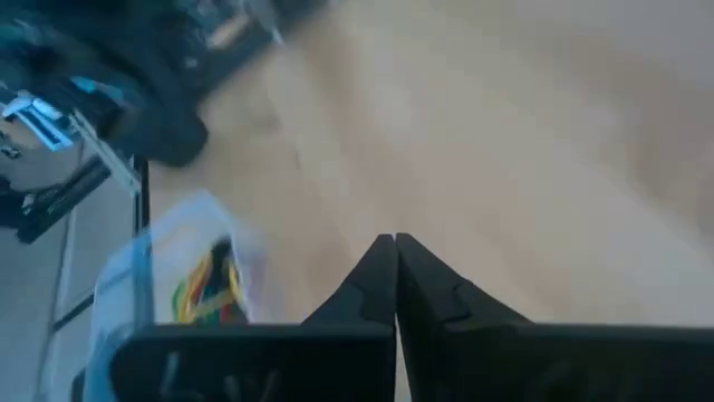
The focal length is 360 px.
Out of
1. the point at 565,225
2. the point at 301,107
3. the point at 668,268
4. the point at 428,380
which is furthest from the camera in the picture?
the point at 301,107

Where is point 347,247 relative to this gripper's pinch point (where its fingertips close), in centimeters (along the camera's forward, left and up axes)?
(20.3, 1.9, -2.1)

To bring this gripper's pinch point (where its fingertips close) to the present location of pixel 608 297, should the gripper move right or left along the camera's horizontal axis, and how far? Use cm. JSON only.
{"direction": "right", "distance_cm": 13.5}

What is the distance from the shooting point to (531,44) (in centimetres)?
32.6

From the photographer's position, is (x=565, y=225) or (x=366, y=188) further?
(x=366, y=188)

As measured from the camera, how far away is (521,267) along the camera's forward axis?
9.37 inches

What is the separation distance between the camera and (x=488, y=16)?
372mm

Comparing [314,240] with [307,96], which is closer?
[314,240]

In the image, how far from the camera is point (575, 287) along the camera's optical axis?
0.218 meters

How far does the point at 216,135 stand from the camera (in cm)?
51.3

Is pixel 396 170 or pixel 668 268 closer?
pixel 668 268

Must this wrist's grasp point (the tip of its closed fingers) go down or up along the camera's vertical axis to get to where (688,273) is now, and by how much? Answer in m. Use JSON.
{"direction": "down", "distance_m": 0.021}

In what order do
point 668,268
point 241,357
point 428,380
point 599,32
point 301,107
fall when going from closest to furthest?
point 241,357 → point 428,380 → point 668,268 → point 599,32 → point 301,107

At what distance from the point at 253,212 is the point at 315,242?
0.323 feet

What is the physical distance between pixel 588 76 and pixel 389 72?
194 mm

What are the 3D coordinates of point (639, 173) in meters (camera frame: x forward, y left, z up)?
(0.232, -0.182, 0.018)

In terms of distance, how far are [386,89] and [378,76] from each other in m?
0.027

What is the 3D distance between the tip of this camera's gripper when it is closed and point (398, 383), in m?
0.165

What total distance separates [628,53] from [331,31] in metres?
0.354

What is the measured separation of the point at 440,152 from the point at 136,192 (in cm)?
46.2

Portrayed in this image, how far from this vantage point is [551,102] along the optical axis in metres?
0.288

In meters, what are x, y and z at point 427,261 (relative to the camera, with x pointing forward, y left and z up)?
(0.089, -0.017, -0.015)

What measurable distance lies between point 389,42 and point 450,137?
0.177 m

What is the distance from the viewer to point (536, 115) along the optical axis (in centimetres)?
28.8

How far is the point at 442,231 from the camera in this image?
0.278m

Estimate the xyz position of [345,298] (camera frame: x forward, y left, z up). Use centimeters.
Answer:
(6.9, 0.2, -1.8)

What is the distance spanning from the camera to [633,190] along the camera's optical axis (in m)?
0.229
